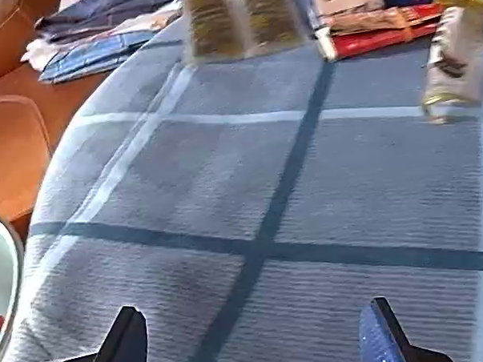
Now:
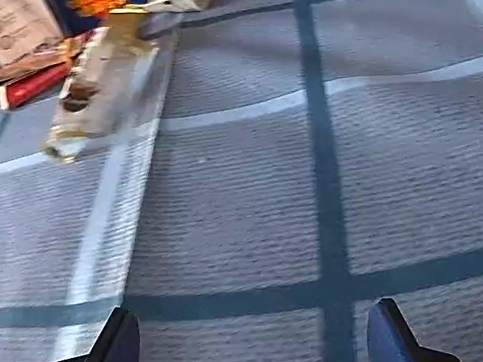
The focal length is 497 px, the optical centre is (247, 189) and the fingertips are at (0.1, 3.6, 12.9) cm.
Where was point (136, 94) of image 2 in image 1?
out of view
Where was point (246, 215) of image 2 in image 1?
out of view
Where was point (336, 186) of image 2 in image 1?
out of view
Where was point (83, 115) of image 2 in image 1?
[463, 83]
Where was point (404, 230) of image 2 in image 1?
out of view
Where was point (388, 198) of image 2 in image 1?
out of view
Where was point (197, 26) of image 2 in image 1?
out of view
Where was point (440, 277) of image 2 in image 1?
out of view
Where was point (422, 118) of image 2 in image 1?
out of view
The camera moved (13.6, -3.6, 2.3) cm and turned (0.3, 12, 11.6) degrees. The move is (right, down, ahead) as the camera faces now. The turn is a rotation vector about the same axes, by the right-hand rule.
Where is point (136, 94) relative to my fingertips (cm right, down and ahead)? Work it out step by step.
In image 1: out of view, so can't triangulate
Estimated depth ≈ 27.9 cm
Right of the camera ≈ -6.5 cm
Down from the camera ≈ -5.5 cm
From the fingertips = (right, down, depth) - fingertips = (-6.5, -5.5, 27.9) - (0.1, 3.6, 12.9) = (-6.6, -9.1, 15.0) cm
Between the fingers? no
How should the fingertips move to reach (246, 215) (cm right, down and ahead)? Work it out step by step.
In image 1: out of view, so can't triangulate
Estimated depth ≈ 19.5 cm
Right of the camera = (x - centre x) × depth / focal length = (246 - 247) × 19.5 / 497 = 0.0 cm
Down from the camera = (y - centre y) × depth / focal length = (215 - 189) × 19.5 / 497 = 1.0 cm
From the fingertips = (right, down, depth) - fingertips = (0.0, 1.0, 19.5) - (0.1, 3.6, 12.9) = (-0.1, -2.6, 6.6) cm
Between the fingers? no
